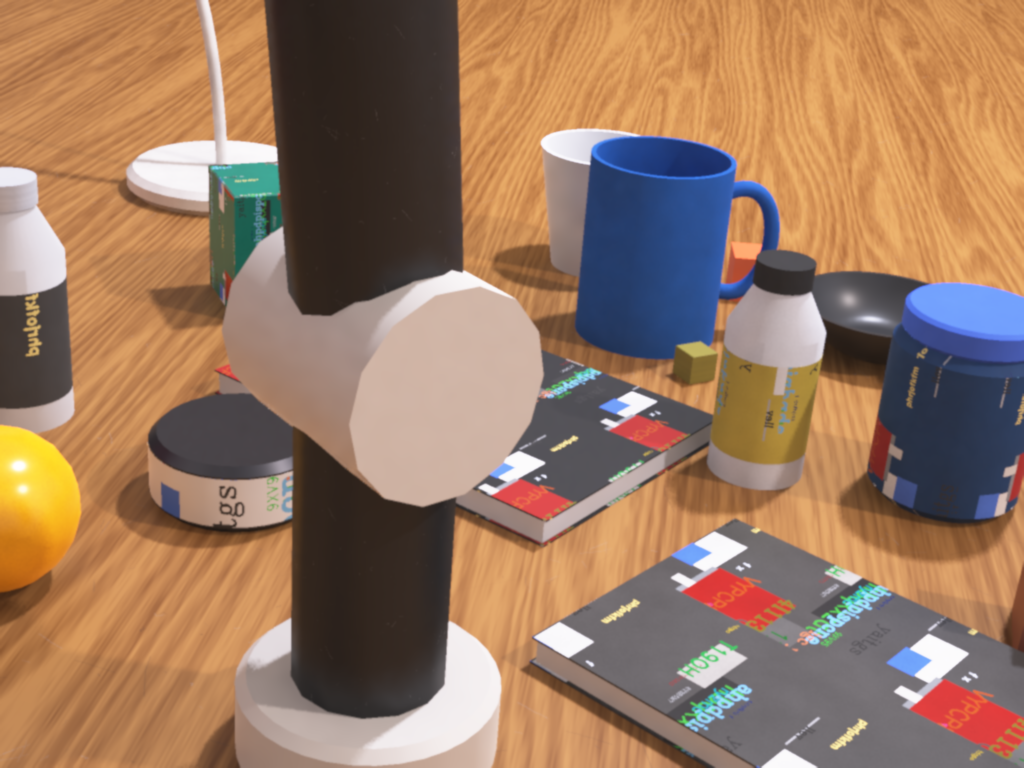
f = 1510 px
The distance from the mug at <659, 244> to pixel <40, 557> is 414mm.
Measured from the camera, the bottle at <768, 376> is 750mm away.
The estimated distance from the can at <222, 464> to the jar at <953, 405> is 348mm.
